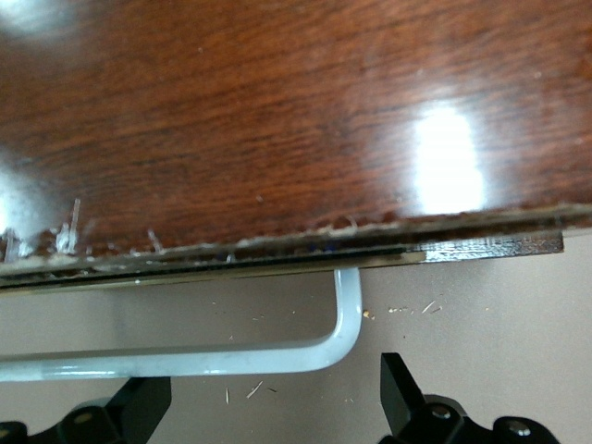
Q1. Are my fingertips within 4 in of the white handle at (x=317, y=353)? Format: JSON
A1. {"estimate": true}

